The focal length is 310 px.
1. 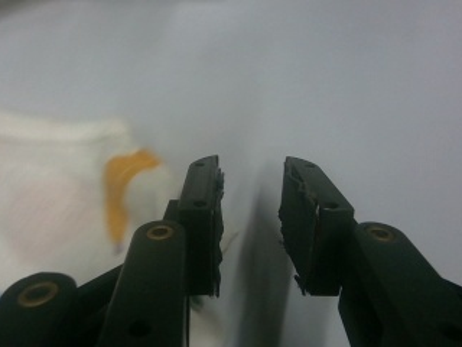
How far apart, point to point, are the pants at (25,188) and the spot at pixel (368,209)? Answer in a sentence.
The real-world distance between the pants at (25,188) and the spot at pixel (368,209) is approximately 13.4 cm.
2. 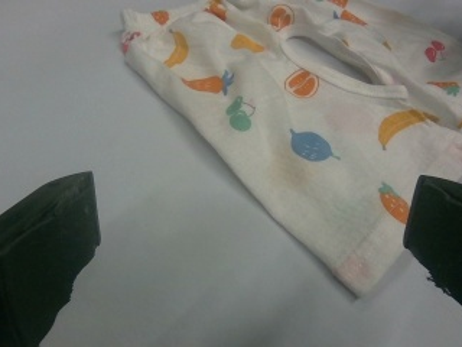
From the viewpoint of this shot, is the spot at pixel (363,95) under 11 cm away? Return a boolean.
false
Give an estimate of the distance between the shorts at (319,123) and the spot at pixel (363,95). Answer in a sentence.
The 3D distance between the shorts at (319,123) and the spot at pixel (363,95) comes to 5.6 cm.
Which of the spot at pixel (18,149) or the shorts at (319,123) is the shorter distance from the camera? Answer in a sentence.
Between the spot at pixel (18,149) and the shorts at (319,123), the one more in the foreground is the spot at pixel (18,149).
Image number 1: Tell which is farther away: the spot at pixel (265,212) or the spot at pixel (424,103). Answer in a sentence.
Out of the spot at pixel (265,212) and the spot at pixel (424,103), the one further from the camera is the spot at pixel (424,103).
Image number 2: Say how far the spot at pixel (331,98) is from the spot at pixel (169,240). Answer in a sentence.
The straight-line distance between the spot at pixel (331,98) and the spot at pixel (169,240) is 16.4 cm.
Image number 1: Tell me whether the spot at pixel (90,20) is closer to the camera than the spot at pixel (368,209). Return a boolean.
false
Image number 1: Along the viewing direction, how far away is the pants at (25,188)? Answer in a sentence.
Judging by eye, the pants at (25,188) are 12.4 cm from the camera.
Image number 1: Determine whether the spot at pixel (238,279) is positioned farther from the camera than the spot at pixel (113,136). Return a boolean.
false
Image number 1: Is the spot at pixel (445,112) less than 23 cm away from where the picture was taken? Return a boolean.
true
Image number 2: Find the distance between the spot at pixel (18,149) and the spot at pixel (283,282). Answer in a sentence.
The spot at pixel (18,149) and the spot at pixel (283,282) sit about 16.7 cm from each other.
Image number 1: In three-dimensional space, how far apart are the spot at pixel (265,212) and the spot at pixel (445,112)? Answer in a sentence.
The actual distance between the spot at pixel (265,212) and the spot at pixel (445,112) is close to 8.7 cm.
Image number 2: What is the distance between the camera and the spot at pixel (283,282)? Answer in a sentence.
In camera coordinates, the spot at pixel (283,282) has a depth of 14.7 cm.
